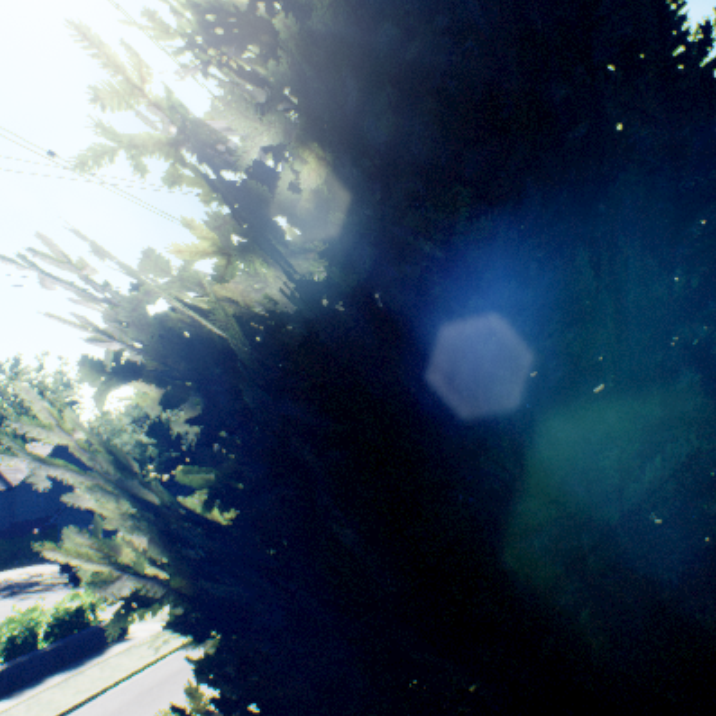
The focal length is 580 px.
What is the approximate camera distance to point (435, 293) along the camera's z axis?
1.76 m

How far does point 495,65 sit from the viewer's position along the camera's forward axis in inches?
49.5

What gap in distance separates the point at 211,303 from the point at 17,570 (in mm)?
58975

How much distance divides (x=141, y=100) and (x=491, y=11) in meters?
1.27

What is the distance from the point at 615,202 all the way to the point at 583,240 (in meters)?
0.82

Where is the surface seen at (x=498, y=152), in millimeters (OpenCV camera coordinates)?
(512, -749, 1995)

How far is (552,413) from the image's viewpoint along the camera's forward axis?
1.77 metres

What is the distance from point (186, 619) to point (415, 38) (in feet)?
5.57

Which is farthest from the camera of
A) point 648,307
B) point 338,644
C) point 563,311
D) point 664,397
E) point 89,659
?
point 89,659

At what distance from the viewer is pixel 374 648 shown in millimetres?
1348

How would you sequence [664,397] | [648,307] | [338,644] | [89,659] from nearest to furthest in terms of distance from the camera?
1. [338,644]
2. [648,307]
3. [664,397]
4. [89,659]

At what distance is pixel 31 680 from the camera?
65.8 ft

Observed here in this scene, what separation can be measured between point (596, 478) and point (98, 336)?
1.44 metres

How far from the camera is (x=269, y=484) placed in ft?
6.34

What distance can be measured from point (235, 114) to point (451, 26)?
1004 millimetres

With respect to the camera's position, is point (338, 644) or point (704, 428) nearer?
point (338, 644)

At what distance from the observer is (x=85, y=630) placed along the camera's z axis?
73.5ft

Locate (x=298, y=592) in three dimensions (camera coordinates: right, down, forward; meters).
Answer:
(-0.14, 0.55, 1.48)

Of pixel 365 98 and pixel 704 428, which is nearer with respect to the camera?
pixel 365 98

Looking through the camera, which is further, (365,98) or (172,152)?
(172,152)

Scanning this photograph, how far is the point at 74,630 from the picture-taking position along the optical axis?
73.6 ft

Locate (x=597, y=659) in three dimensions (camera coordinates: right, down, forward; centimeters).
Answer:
(53, 65, 136)

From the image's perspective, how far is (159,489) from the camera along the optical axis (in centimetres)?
158
